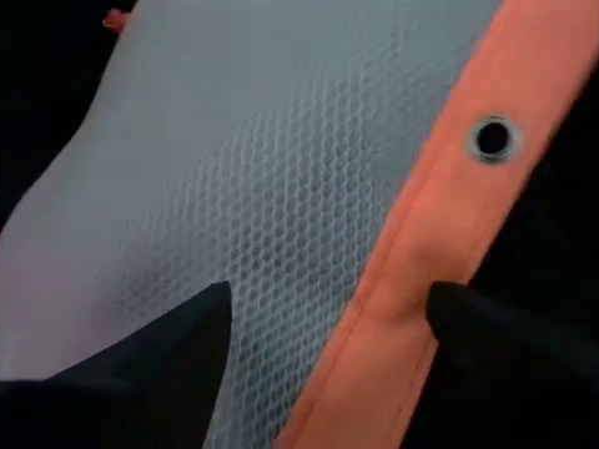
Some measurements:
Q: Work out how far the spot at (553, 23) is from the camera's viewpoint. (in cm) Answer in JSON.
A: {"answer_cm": 10.6}
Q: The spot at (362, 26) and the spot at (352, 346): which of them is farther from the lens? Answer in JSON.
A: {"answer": "spot at (362, 26)"}
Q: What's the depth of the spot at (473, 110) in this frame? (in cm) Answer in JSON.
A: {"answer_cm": 10.6}
